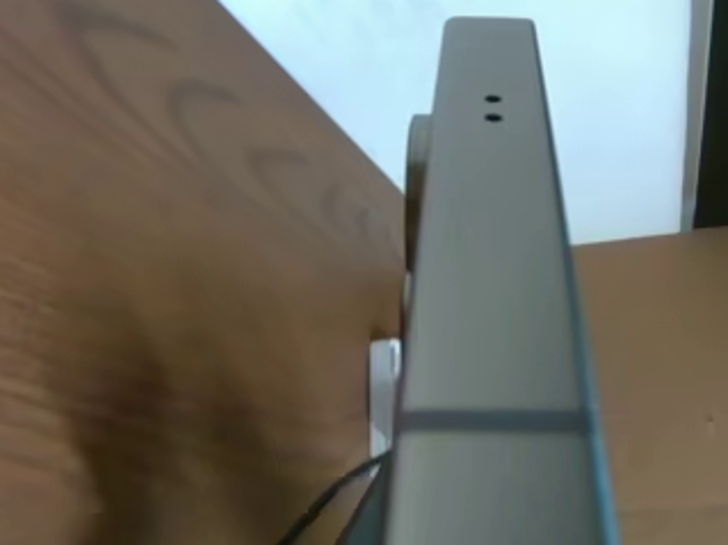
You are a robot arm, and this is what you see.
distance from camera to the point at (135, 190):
18.8 in.
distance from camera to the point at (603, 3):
22.2 in.
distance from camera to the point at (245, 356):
22.6 in.
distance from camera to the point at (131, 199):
18.6 in.
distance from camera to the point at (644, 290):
43.5 in.
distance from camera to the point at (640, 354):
42.6 in.
